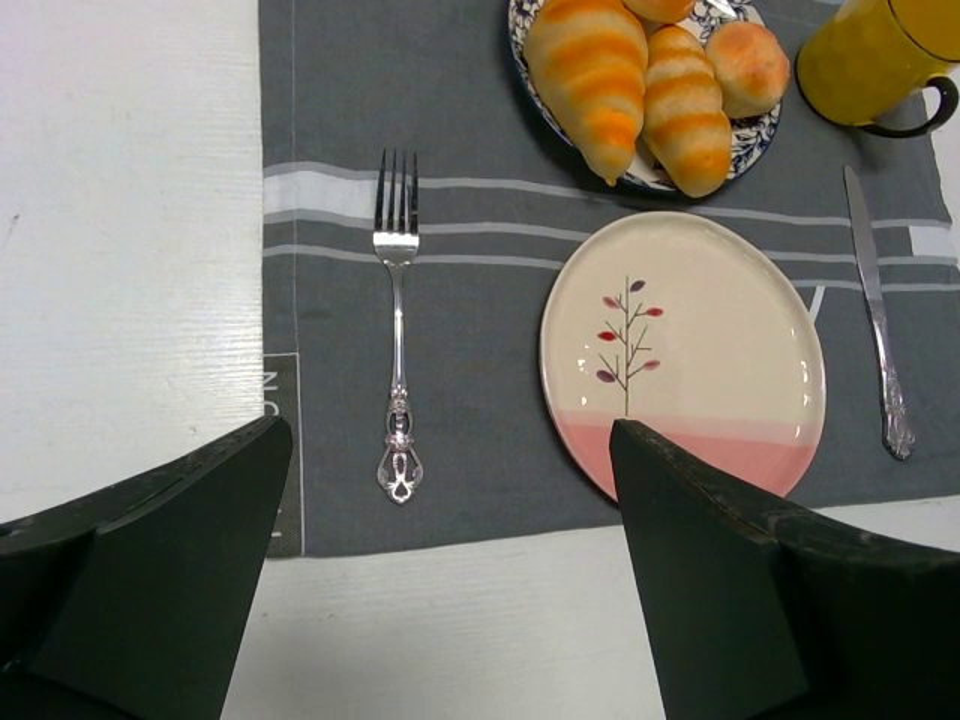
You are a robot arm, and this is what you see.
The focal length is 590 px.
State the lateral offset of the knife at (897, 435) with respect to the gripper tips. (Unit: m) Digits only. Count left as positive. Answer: -0.318
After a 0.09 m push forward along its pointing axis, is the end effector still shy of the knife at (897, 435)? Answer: yes
